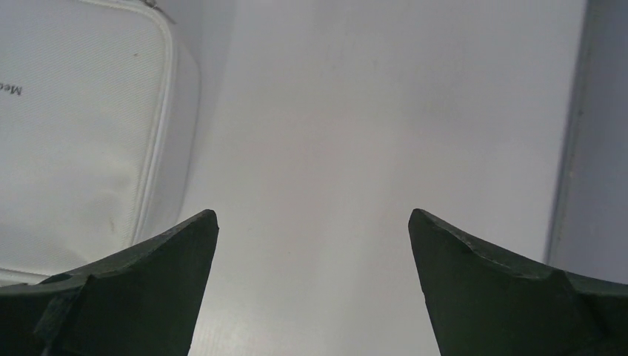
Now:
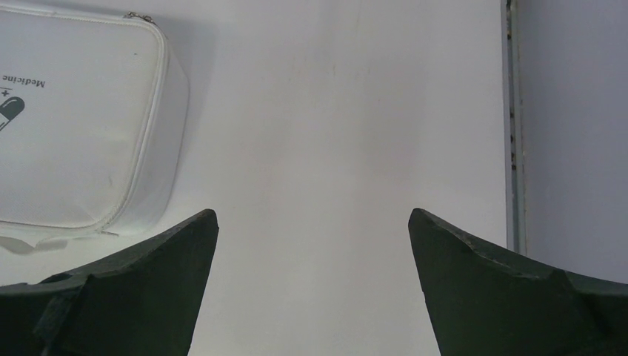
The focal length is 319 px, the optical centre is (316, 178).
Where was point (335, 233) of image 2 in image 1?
[360, 262]
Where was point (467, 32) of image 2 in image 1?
[537, 24]
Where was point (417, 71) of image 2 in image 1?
[471, 73]
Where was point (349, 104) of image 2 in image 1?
[388, 112]
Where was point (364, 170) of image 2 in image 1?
[398, 193]
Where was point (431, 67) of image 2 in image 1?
[488, 69]
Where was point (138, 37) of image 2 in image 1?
[139, 29]
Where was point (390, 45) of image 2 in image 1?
[444, 37]
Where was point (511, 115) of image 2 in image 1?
[567, 132]
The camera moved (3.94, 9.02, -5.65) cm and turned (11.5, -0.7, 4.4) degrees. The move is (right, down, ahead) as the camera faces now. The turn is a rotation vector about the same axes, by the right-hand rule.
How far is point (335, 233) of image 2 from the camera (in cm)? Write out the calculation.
Match in image 1: (360, 262)
Lens distortion: small
With the camera's turn undone = (360, 262) rotated by (-11.5, 0.7, -4.4) degrees = (377, 331)
Shift in y = 331 - 233 = 98 px
Pixels from centre = 331 - 178 = 153 px
Depth = (focal length * move down - pixels from centre * move ahead) / shift = (319 * 9.02 - 153 * (-5.65)) / 98 = (2877.38 - (-864.45)) / 98 = 3741.83 / 98 = 38.2 cm
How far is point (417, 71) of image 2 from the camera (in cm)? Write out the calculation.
Match in image 1: (471, 73)
Lens distortion: small
With the camera's turn undone = (471, 73) rotated by (-11.5, 0.7, -4.4) degrees = (463, 129)
Shift in y = 129 - 71 = 58 px
Pixels from centre = 129 - 178 = -49 px
Depth = (focal length * move down - pixels from centre * move ahead) / shift = (319 * 9.02 - (-49) * (-5.65)) / 58 = (2877.38 - 276.85) / 58 = 2600.53 / 58 = 44.8 cm
